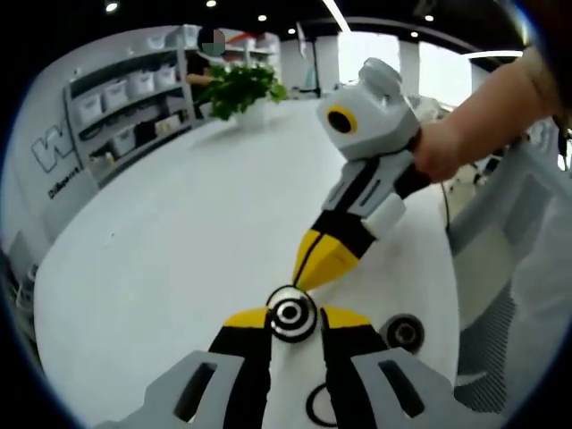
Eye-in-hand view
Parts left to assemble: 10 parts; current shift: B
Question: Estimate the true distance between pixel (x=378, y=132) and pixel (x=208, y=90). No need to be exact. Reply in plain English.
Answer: I'd say 0.70 metres.

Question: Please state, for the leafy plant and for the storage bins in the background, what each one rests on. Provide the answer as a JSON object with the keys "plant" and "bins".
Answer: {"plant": "white table", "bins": "shelves"}

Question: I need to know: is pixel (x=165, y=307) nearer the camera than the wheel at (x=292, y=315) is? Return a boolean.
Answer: false

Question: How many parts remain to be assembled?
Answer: 10 parts

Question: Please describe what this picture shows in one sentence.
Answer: A wide-angle view shows yellow-tipped gripper fingers around a round ringed part on a white table, while a person's hand holds another yellow-tipped gripper device over it, with a plant and shelves of bins in the background.

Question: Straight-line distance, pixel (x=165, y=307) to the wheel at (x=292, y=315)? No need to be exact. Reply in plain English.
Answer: ~0.16 metres

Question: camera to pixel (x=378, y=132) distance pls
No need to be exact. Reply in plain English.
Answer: Roughly 0.12 metres.

